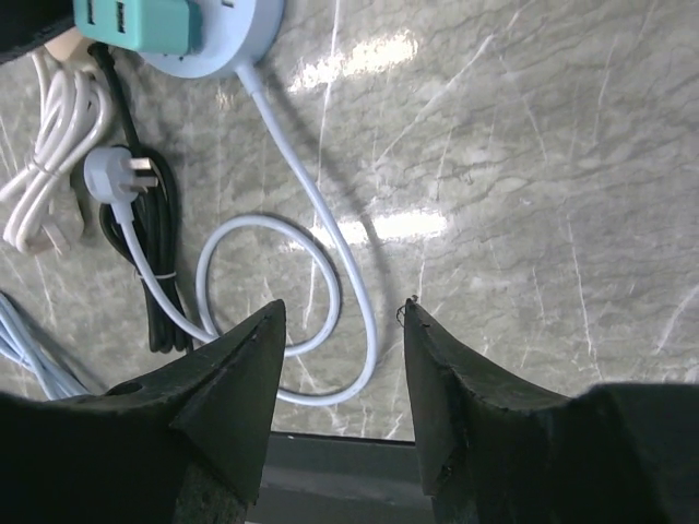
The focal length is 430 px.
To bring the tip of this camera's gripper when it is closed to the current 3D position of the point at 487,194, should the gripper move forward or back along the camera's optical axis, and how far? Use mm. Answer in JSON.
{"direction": "forward", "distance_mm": 94}

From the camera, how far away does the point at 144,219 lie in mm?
313

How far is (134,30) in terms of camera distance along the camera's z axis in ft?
0.69

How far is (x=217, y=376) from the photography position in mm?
85

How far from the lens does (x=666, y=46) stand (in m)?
0.19

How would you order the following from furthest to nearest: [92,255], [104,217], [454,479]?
[92,255]
[104,217]
[454,479]

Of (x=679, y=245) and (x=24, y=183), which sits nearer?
(x=679, y=245)

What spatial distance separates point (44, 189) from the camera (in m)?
0.32

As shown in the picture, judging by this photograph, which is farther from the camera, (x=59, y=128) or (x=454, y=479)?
(x=59, y=128)

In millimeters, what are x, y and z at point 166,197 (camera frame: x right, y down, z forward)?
(-140, -46, 312)

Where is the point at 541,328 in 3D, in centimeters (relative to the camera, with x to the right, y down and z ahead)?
(11.3, 4.2, 26.3)

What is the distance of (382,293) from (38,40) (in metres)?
0.23

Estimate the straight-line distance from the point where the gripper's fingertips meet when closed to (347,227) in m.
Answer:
0.14

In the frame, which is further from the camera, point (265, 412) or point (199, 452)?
point (265, 412)

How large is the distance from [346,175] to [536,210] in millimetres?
113

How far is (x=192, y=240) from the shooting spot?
330 millimetres

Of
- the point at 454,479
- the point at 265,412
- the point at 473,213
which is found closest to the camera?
the point at 454,479

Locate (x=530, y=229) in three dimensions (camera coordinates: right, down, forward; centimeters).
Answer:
(9.8, -1.7, 24.3)

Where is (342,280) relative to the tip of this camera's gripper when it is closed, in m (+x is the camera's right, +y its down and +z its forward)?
(-0.005, -0.005, 0.149)

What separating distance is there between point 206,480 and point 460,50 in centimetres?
22.1

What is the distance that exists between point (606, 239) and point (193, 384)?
8.95 inches

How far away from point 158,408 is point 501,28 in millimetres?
225

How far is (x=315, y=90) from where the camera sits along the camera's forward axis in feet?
0.83

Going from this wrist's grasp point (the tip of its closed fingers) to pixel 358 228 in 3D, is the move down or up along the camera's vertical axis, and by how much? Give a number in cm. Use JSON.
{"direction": "up", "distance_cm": 3.9}

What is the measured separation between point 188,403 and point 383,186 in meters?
0.21

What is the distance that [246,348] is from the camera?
103mm

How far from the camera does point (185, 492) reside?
0.232 feet
